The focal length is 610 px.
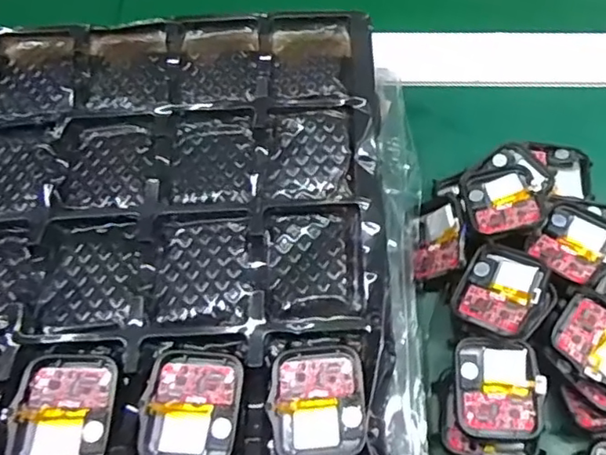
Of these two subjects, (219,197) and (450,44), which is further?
(450,44)

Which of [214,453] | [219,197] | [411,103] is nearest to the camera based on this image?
[214,453]

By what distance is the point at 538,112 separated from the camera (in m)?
0.360

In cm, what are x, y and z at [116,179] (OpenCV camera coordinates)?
(-8.8, -2.4, 29.9)

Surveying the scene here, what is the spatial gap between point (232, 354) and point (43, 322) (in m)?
0.082

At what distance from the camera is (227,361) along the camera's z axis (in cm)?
26.0

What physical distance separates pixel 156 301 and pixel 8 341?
0.194 feet

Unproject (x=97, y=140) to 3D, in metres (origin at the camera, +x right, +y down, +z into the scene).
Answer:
(-0.101, -0.045, 0.310)

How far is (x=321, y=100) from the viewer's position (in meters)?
0.301

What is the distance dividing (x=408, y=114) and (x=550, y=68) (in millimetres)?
111

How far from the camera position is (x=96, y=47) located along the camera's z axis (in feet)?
1.082

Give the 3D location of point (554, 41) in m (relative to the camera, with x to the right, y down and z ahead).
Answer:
(0.165, -0.122, 0.374)

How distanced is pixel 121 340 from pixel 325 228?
97 mm

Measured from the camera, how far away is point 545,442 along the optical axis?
0.283m

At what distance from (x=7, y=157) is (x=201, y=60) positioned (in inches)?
4.15

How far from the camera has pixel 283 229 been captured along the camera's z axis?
28.0 cm

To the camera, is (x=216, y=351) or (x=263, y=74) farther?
(x=263, y=74)

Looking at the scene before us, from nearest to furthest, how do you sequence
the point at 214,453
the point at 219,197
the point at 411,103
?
1. the point at 214,453
2. the point at 219,197
3. the point at 411,103

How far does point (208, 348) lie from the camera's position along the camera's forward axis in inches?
10.36

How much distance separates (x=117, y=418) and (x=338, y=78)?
18.2 cm

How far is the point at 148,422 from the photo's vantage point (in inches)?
9.87

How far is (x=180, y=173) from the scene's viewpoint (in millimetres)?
299
